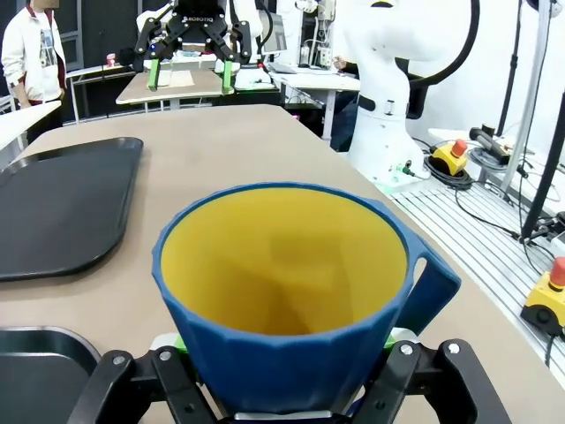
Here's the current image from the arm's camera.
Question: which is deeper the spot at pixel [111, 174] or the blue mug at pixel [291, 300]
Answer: the spot at pixel [111, 174]

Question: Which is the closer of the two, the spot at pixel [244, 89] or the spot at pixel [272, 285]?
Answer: the spot at pixel [272, 285]

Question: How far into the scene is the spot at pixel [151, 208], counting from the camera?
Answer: 33.0 cm

